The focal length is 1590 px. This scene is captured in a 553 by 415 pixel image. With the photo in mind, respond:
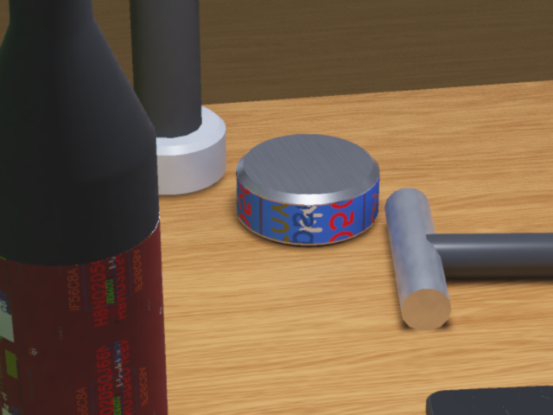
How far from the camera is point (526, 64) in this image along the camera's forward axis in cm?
305.8

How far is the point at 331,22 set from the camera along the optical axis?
3239 mm

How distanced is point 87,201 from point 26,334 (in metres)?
0.067

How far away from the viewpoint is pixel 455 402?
2.555 ft

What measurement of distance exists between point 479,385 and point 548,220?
0.178 m

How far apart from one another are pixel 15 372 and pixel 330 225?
0.301 meters

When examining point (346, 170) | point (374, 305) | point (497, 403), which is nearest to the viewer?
point (497, 403)

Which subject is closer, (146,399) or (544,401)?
(146,399)

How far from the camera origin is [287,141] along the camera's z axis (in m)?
0.964

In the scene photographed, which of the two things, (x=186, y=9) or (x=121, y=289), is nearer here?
(x=121, y=289)

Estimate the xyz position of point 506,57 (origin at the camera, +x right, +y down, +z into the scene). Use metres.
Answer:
(0.447, -0.291, 3.086)

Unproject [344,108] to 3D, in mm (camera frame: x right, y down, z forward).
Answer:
(46, -67, 1084)

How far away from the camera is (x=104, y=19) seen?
3252 millimetres

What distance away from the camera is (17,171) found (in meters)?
0.603

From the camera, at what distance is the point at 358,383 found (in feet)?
2.647

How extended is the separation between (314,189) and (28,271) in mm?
314

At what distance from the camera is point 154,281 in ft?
2.142

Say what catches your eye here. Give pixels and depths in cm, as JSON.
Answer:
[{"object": "can", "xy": [308, 190], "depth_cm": 91.0}]
